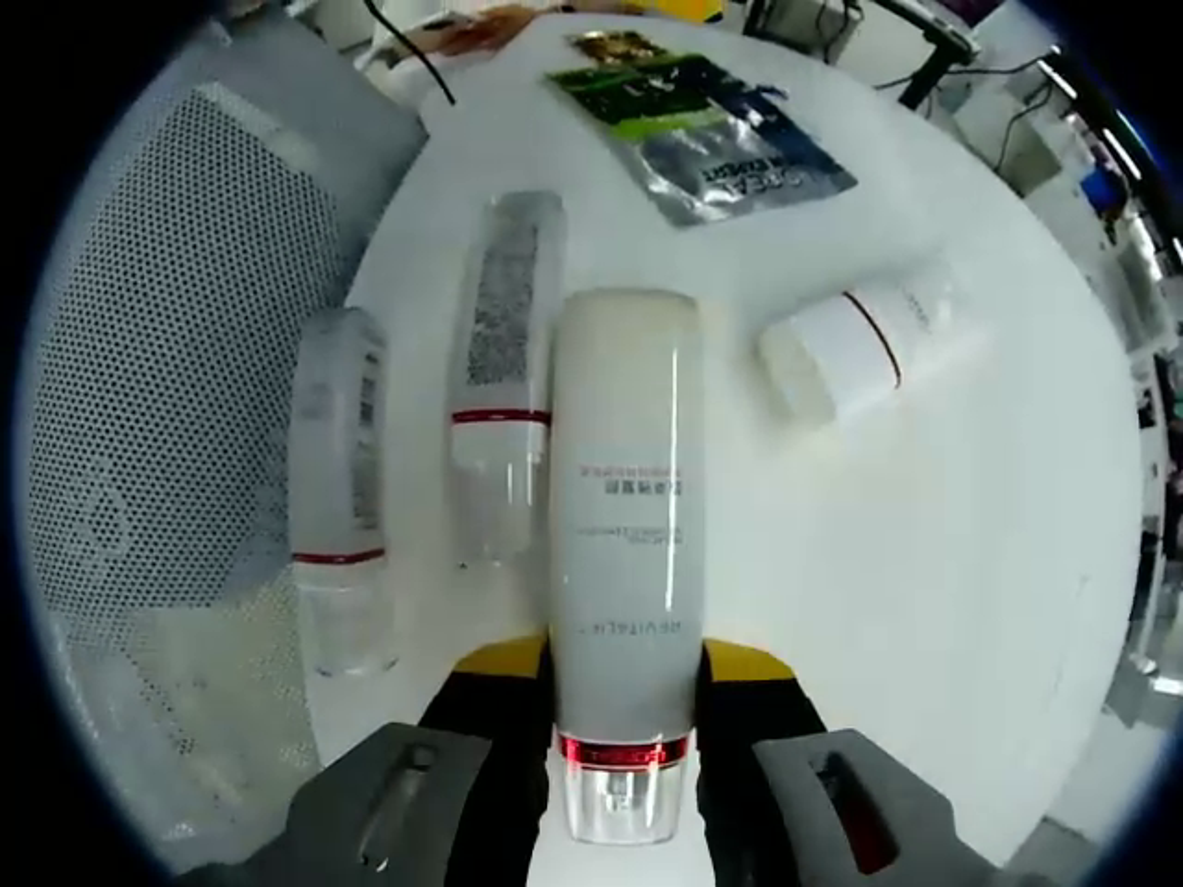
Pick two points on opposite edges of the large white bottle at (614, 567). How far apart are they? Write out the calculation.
Physical size ~ 3.6 cm
Opposite edges: (551, 567), (703, 567)
Size in the image = 703 - 551 = 152 px
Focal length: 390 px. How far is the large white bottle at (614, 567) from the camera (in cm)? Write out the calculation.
Distance from the camera = focal length * physical size / size in the image = 390 * 3.6 / 152 = 9.2 cm
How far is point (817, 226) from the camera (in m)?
0.14
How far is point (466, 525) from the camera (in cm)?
10.6
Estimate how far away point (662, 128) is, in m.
0.14
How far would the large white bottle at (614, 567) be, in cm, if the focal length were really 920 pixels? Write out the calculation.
Distance from the camera = focal length * physical size / size in the image = 920 * 3.6 / 152 = 21.8 cm
